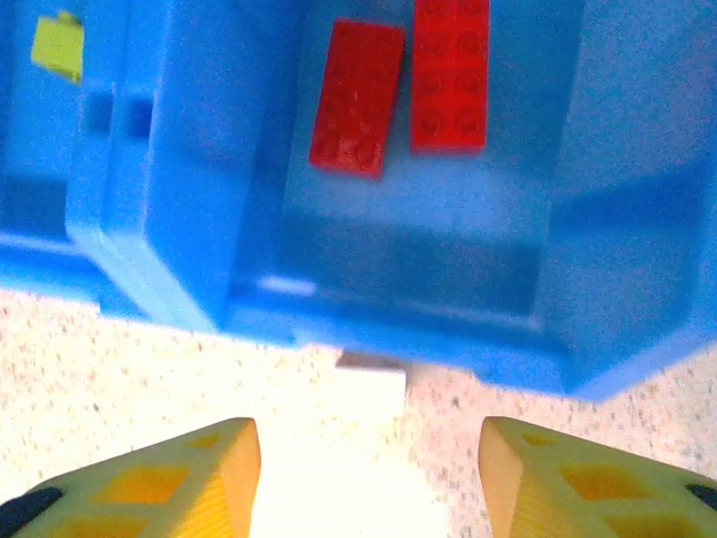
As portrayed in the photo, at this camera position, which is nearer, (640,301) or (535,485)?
(535,485)

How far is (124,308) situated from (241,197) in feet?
0.21

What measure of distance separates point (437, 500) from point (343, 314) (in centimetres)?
11.8

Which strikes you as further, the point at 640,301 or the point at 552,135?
the point at 552,135

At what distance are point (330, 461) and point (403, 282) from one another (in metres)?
0.10

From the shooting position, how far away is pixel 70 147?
0.23 metres

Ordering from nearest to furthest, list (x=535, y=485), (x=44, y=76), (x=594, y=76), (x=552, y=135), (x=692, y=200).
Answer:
(x=535, y=485) < (x=692, y=200) < (x=594, y=76) < (x=552, y=135) < (x=44, y=76)

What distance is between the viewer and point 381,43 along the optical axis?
192 mm

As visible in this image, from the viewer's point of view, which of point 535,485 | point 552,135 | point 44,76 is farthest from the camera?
point 44,76

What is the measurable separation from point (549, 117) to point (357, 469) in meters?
0.19

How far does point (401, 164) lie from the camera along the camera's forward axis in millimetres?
213

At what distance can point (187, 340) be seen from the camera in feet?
0.76

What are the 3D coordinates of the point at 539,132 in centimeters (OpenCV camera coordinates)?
(8.3, -6.2, 20.5)

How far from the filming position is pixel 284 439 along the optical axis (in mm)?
228

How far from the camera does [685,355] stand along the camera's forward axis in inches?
4.39

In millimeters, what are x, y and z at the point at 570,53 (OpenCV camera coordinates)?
(96, -97, 202)

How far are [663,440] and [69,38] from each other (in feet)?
1.07

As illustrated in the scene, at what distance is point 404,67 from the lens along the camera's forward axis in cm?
20.7

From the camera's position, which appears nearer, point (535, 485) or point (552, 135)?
point (535, 485)

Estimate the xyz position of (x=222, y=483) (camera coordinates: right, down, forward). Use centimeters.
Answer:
(-2.2, 3.4, 7.1)

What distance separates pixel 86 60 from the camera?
0.11 metres

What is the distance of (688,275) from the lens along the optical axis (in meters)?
0.10

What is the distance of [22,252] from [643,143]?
0.813ft
